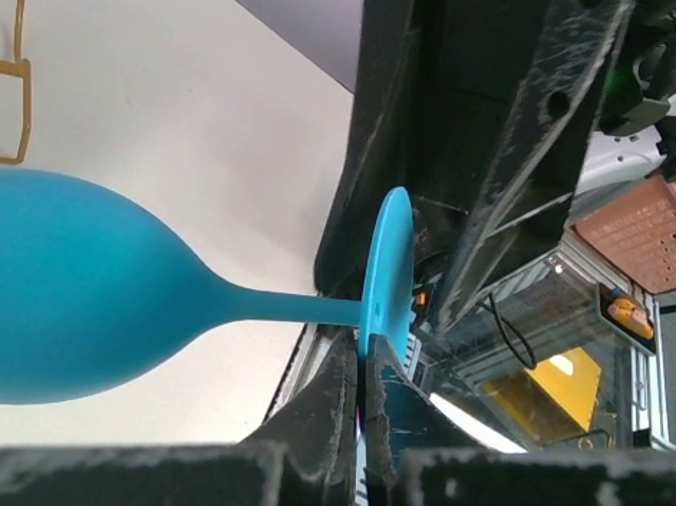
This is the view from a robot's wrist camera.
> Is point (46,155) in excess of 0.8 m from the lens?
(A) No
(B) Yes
(A) No
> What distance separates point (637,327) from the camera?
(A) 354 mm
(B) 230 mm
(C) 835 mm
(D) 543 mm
(C) 835 mm
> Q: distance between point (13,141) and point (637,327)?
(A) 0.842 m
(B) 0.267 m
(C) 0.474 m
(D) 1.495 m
(A) 0.842 m
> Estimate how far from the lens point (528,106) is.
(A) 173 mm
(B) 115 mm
(A) 173 mm
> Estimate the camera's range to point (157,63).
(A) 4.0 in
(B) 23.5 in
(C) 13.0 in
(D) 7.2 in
(B) 23.5 in
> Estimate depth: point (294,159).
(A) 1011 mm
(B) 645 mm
(B) 645 mm
